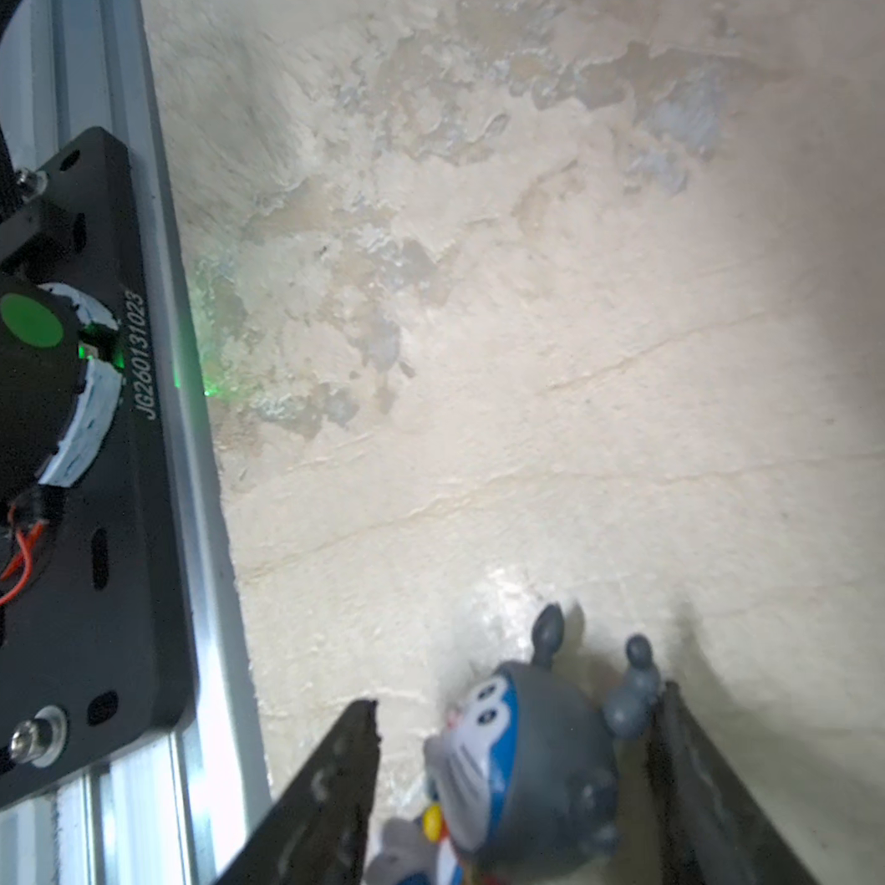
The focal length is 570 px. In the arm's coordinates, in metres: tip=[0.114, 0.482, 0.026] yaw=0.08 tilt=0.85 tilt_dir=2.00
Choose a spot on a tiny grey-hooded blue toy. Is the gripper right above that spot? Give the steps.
Tiny grey-hooded blue toy: pixel (528, 775)
Spot straight below the gripper: (509, 740)
Gap right in the picture ≈ 0.008 m
Gap up in the picture ≈ -0.002 m
Picture right, in the arm's axes = (cos(yaw), sin(yaw)) = (cos(0.08), sin(0.08)) = (0.997, 0.080)
Picture up, in the arm's axes = (-sin(yaw), cos(yaw)) = (-0.080, 0.997)
Move = gap right * picture right + gap up * picture up = 0.008 * (0.997, 0.080) + (-0.002) * (-0.080, 0.997) = (0.008, -0.001) m
Goal = tip + move = (0.114, 0.482) + (0.008, -0.001) = (0.122, 0.481) m
Distance to move = sqrt(0.008^2 + (-0.001)^2) = 0.008 m
Lined up (within 0.02 m)? 0.008 < 0.02, so yes
